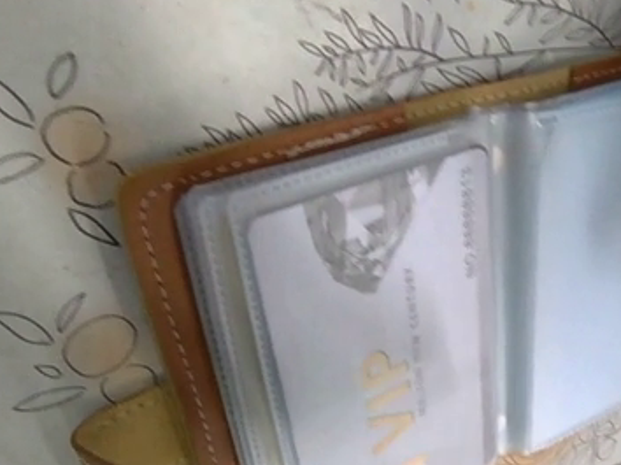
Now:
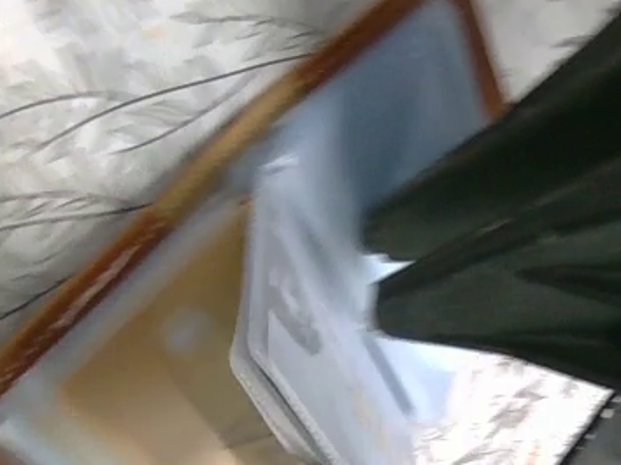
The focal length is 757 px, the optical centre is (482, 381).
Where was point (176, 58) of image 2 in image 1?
[479, 32]
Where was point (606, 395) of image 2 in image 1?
out of view
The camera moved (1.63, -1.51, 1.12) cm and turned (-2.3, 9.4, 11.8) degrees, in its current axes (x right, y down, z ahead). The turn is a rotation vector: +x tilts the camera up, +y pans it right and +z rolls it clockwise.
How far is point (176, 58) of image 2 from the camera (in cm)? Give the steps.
Same point in image 1: (479, 32)
Lens distortion: small
Corrected for the turn = (479, 32) rotated by (2.3, -9.4, -11.8) degrees = (275, 8)
Disparity in x = 275 - 176 = 99 px
Pixels from centre = 275 - 482 = -207 px
Depth = (focal length * move right - pixels from centre * move ahead) / disparity = (757 * 1.63 - (-207) * 1.12) / 99 = (1233.91 - (-231.84)) / 99 = 1465.75 / 99 = 14.8 cm
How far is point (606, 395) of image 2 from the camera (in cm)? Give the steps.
Same point in image 1: out of view, so can't triangulate
Depth by eye: about 35.0 cm
